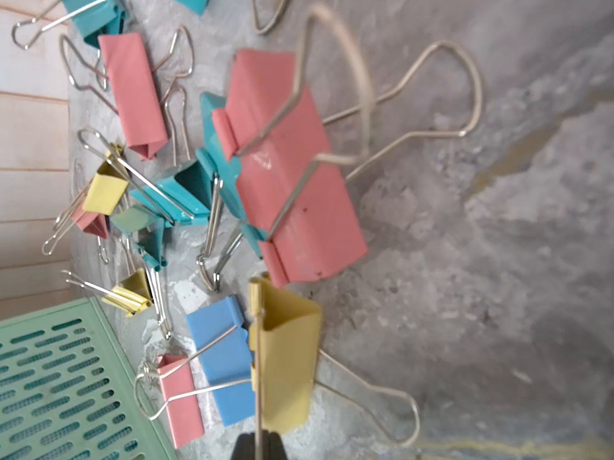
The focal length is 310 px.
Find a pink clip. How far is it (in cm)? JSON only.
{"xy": [124, 54], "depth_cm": 15.4}
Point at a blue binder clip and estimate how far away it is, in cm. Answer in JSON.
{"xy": [227, 359], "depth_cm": 14.1}
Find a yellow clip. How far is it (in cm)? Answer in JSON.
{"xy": [286, 329], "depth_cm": 10.0}
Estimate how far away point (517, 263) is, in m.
0.069
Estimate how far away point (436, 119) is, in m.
0.075
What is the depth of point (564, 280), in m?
0.064
